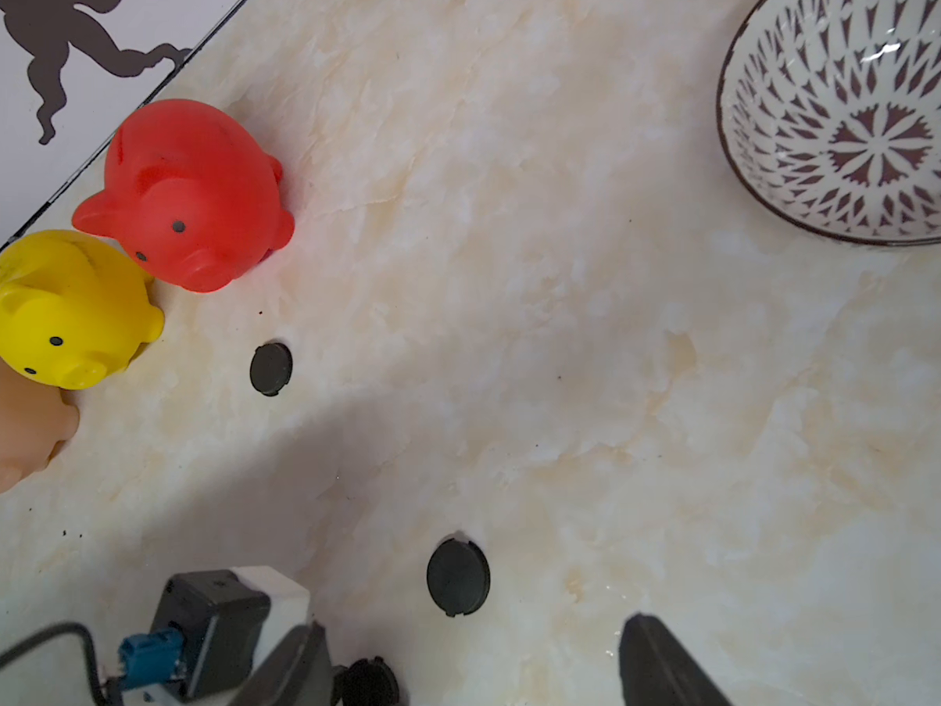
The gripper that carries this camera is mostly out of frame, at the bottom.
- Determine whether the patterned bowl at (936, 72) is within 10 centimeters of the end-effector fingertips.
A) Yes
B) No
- B
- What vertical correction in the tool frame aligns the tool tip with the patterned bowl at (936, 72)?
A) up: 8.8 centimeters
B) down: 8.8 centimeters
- A
